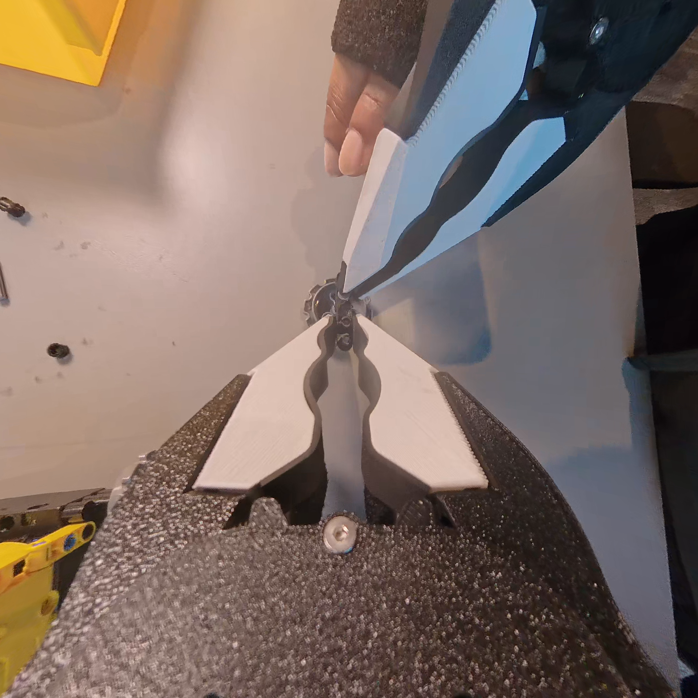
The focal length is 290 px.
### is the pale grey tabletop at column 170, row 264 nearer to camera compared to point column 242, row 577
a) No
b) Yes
a

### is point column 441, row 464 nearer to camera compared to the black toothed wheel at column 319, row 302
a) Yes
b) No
a

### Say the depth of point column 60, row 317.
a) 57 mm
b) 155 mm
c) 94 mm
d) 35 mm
b

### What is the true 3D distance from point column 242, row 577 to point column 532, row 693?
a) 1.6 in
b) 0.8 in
a

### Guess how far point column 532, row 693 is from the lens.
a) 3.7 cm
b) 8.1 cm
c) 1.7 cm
a

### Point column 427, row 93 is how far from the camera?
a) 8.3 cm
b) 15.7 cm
a

